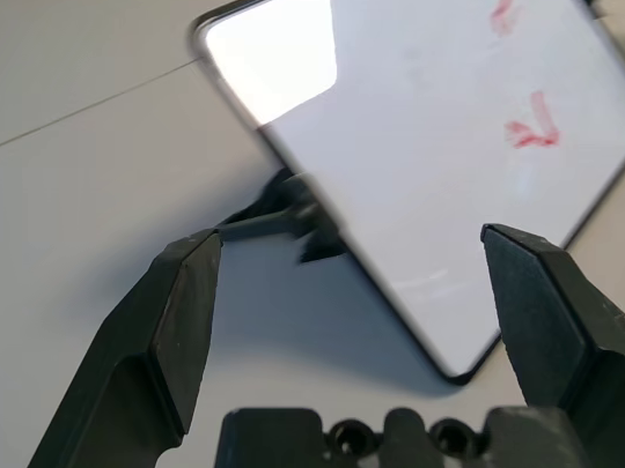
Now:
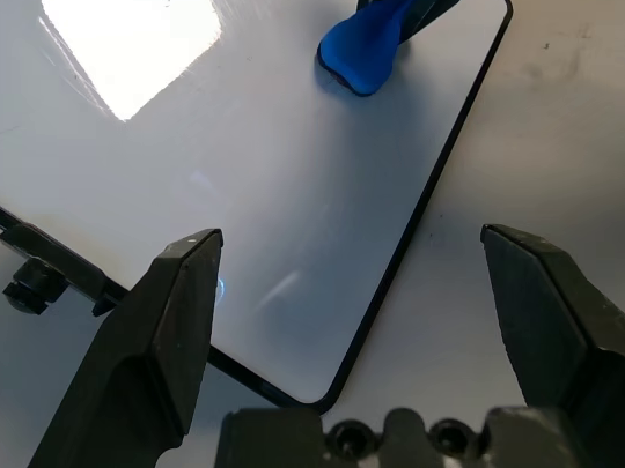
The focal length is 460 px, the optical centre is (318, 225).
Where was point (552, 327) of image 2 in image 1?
on the gripper
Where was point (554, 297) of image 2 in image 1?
on the gripper
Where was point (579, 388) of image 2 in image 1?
on the gripper
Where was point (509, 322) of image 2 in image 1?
on the gripper
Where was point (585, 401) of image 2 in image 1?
on the gripper
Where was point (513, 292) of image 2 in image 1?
on the gripper
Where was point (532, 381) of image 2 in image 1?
on the gripper
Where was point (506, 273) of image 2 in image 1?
on the gripper
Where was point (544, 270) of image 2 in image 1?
on the gripper
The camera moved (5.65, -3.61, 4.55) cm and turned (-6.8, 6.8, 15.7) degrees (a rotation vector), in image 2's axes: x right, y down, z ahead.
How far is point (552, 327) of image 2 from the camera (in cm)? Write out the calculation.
Same point in image 1: it moves with the camera, so can't triangulate
Estimated depth ≈ 8.4 cm
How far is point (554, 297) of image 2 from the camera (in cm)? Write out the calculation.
Same point in image 1: it moves with the camera, so can't triangulate
Estimated depth ≈ 8.4 cm
